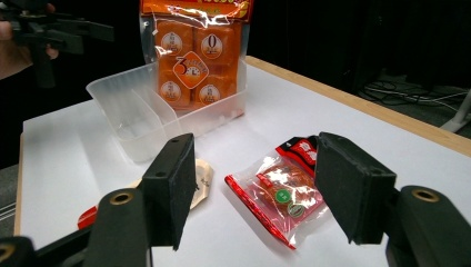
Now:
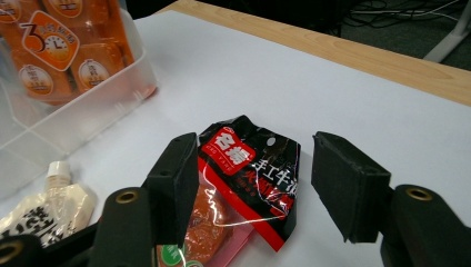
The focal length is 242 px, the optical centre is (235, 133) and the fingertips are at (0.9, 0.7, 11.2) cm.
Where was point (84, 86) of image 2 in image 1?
[200, 100]
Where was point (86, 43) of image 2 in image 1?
[212, 75]
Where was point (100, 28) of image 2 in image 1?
[225, 67]
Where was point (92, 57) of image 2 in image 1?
[213, 83]
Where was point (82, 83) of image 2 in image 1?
[199, 99]
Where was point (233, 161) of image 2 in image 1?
[312, 158]
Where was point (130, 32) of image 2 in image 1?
[240, 73]
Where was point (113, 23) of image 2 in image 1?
[233, 66]
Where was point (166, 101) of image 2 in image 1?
[251, 121]
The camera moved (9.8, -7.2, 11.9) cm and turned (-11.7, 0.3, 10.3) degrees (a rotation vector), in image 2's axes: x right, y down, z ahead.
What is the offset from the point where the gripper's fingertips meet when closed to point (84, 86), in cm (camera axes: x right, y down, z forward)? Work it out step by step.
In image 1: (200, 100)
Lens distortion: small
Without the rotation = (200, 100) rotated by (11.7, -0.3, -10.3) degrees = (187, 55)
Parallax in x = 187 − 84 = 103 px
Pixels from centre = 187 − 235 = -48 px
Depth = (focal length × move right − pixels from centre × move ahead) ÷ parallax = (242 × 9.8 − (-48) × 11.9) ÷ 103 = (2371.6 − (-571.2)) ÷ 103 = 2942.8 ÷ 103 = 28.6 cm
Right of the camera = (x − centre x) × depth ÷ focal length = (84 − 235) × 28.6 ÷ 242 = -17.8 cm
Down from the camera = (y − centre y) × depth ÷ focal length = (86 − 133) × 28.6 ÷ 242 = -5.6 cm
From the fingertips = (right, down, depth) − fingertips = (-17.8, -5.6, 28.6) − (0.9, 0.7, 11.2) = (-18.7, -6.3, 17.4) cm
Between the fingers? no
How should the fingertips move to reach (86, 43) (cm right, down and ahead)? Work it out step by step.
In image 1: (212, 75)
Lens distortion: small
Without the rotation = (212, 75) rotated by (11.7, -0.3, -10.3) degrees = (194, 25)
Parallax in x = 194 − 86 = 108 px
Pixels from centre = 194 − 235 = -41 px
Depth = (focal length × move right − pixels from centre × move ahead) ÷ parallax = (242 × 9.8 − (-41) × 11.9) ÷ 108 = (2371.6 − (-487.9)) ÷ 108 = 2859.5 ÷ 108 = 26.5 cm
Right of the camera ≈ -16.5 cm
Down from the camera ≈ -9.9 cm
From the fingertips = (right, down, depth) − fingertips = (-16.5, -9.9, 26.5) − (0.9, 0.7, 11.2) = (-17.4, -10.6, 15.3) cm
Between the fingers? no
